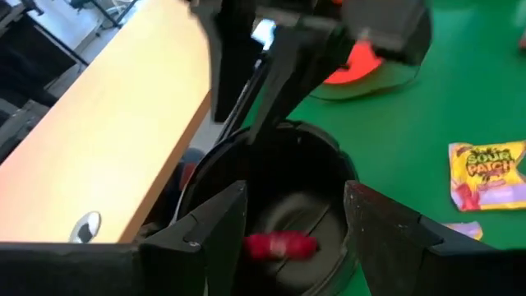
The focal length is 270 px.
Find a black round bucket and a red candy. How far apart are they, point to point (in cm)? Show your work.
Black round bucket: at (297, 173), depth ≈ 32.8 cm
Red candy: at (278, 245), depth ≈ 32.1 cm
Offset across the image ≈ 8.9 cm
Depth offset = 32.8 - 32.1 = 0.7 cm
Straight-line distance = √(offset across the image² + depth offset²) = √(8.9² + 0.7²) = 8.9 cm
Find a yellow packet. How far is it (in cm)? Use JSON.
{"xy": [488, 185], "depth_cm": 26.3}
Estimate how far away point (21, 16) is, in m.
2.155
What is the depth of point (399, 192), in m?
0.310
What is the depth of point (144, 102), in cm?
65.0
